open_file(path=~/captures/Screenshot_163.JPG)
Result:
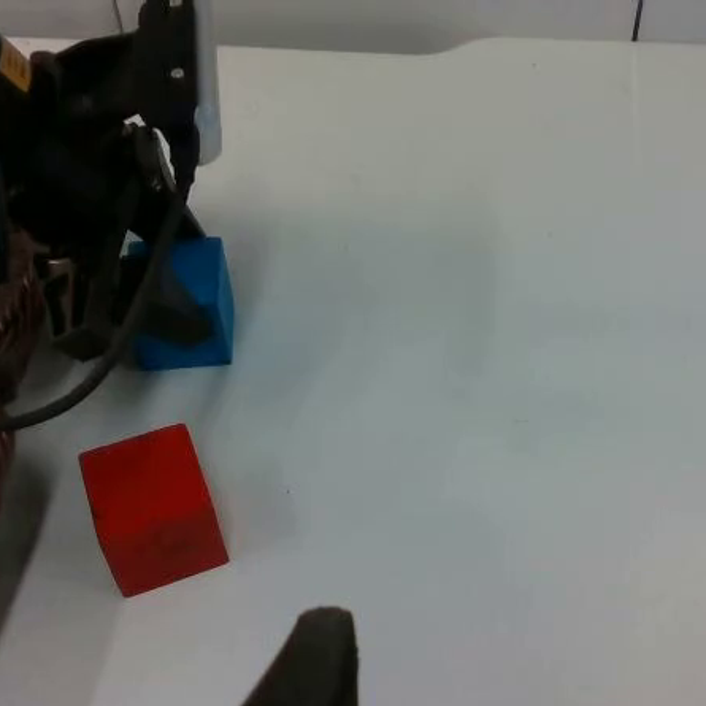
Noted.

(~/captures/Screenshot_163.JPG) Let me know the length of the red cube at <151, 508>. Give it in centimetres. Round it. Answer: around 7 cm
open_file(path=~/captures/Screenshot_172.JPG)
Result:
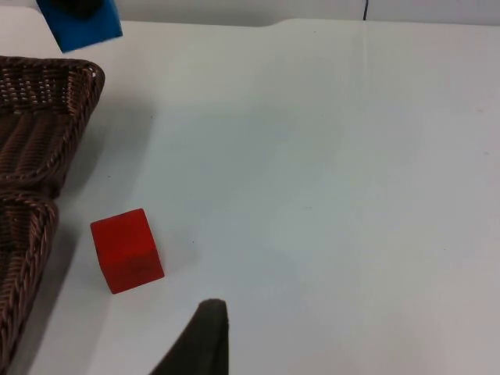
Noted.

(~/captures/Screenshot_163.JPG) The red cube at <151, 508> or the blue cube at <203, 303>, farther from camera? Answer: the blue cube
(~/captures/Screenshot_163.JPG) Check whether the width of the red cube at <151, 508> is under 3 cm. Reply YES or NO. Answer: NO
